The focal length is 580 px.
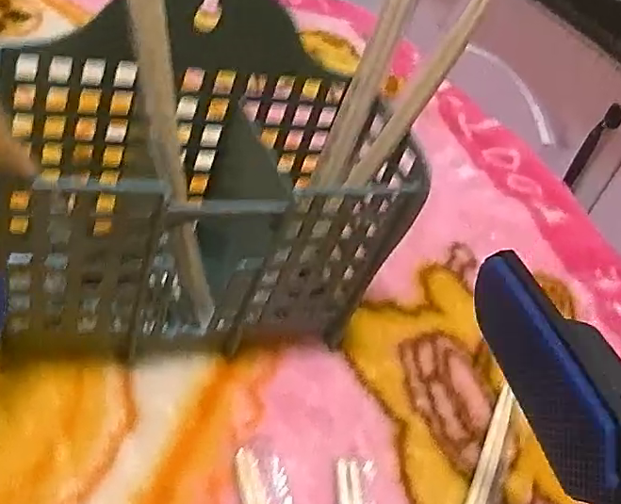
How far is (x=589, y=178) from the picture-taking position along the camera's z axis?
0.554m

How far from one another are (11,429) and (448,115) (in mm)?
472

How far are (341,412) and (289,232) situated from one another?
10.7cm

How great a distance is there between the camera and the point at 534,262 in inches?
16.87

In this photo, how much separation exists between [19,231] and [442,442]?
0.227 m

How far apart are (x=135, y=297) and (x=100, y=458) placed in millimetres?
72

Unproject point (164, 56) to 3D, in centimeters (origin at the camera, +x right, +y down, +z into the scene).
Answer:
(-5.6, -7.5, 21.1)

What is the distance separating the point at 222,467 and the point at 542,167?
1.400 feet

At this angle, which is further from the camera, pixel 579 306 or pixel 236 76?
pixel 579 306

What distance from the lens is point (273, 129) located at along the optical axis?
11.16 inches

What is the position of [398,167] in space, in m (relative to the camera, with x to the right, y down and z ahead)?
(0.040, -0.037, 0.259)

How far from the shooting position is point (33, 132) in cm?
23.0

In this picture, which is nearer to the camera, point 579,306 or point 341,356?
point 341,356

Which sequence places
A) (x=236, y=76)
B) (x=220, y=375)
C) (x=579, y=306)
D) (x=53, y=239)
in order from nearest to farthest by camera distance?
(x=53, y=239) → (x=236, y=76) → (x=220, y=375) → (x=579, y=306)

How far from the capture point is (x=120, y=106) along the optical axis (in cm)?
24.2

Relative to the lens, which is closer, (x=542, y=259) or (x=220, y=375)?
(x=220, y=375)

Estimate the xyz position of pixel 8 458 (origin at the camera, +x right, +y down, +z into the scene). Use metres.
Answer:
(-0.117, 0.092, 0.206)

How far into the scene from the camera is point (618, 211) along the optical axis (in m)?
0.528

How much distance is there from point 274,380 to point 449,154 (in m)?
0.303

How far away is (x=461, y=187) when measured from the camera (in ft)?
1.543

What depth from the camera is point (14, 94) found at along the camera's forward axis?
214 millimetres

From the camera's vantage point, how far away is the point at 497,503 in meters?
0.270

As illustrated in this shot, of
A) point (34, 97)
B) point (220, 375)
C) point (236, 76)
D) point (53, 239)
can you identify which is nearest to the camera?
point (53, 239)
